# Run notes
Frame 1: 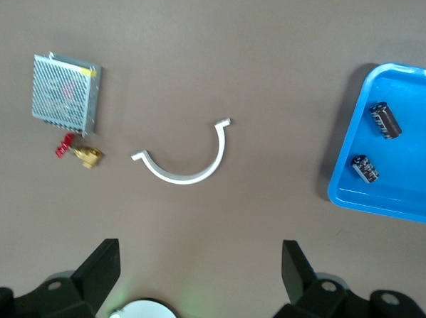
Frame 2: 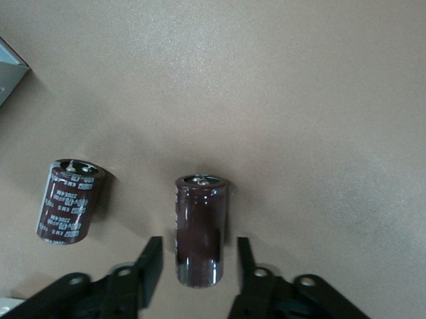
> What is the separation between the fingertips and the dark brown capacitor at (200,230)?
Approx. 3.8 centimetres
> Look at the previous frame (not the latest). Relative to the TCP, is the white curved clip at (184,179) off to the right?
No
